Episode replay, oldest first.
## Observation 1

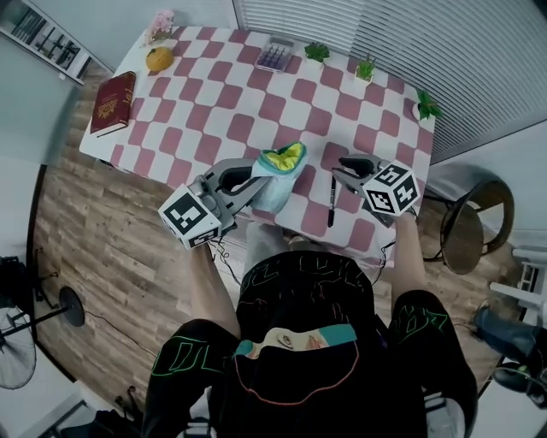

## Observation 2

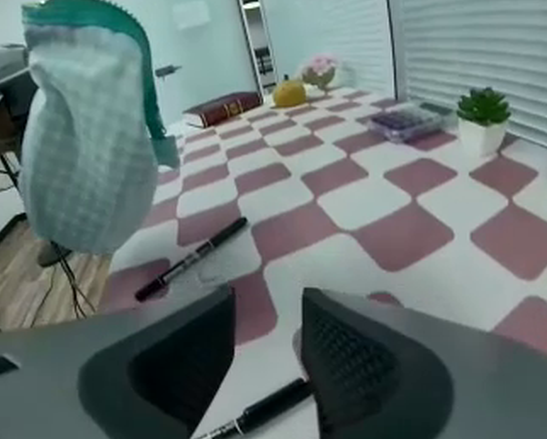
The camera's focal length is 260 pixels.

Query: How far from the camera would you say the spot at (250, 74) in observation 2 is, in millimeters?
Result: 2130 mm
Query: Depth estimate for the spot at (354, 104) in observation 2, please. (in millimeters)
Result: 564 mm
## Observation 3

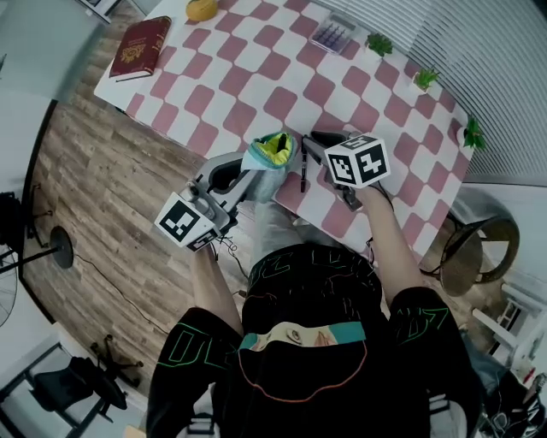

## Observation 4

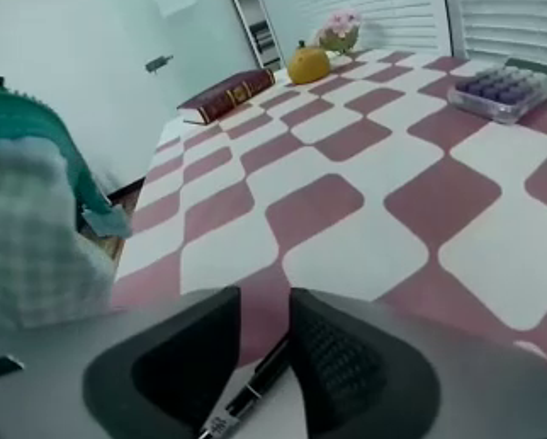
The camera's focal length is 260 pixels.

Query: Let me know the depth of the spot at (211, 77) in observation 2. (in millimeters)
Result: 2012 mm
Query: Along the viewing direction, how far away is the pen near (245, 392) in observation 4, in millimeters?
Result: 135 mm
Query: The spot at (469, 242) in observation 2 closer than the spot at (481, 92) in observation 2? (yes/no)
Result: yes
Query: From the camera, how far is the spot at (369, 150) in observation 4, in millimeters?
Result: 254 mm
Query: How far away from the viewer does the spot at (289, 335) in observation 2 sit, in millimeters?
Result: 186 mm
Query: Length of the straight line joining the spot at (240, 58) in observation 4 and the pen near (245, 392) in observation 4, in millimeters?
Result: 2290 mm
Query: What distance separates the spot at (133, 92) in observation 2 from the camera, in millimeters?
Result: 114 mm
